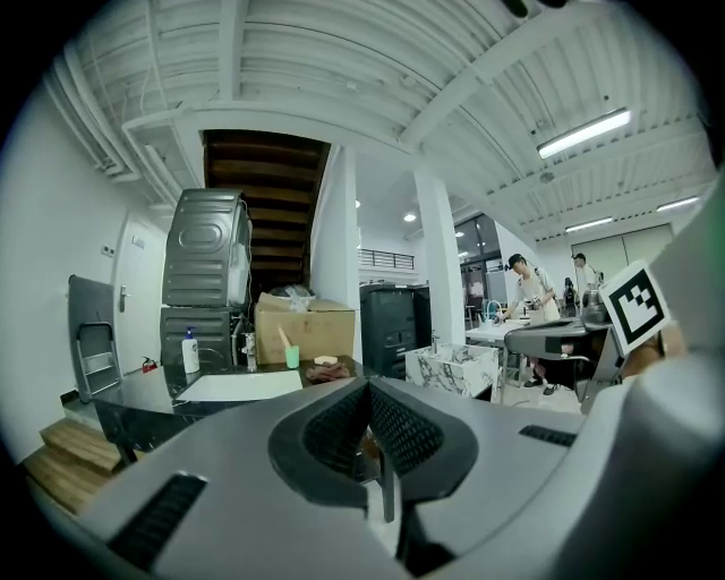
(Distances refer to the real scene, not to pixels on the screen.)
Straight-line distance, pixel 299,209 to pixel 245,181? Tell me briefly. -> The 3D distance between pixel 299,209 and pixel 245,181 comes to 0.74 meters.
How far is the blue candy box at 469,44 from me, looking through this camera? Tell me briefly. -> This photo doesn't show any blue candy box.
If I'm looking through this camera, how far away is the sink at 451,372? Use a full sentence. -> The distance from the camera to the sink at 451,372 comes out to 0.81 meters.
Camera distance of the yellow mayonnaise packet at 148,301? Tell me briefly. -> I can't see the yellow mayonnaise packet here.
